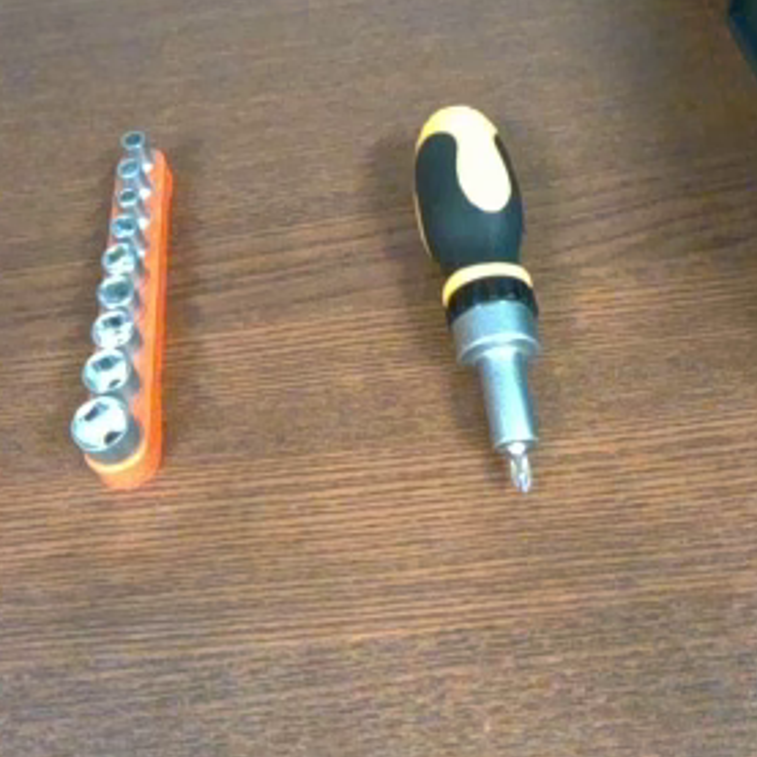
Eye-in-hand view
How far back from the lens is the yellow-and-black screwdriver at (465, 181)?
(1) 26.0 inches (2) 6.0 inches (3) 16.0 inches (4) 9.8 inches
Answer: 4
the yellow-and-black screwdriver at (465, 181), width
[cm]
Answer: 2.2 centimeters
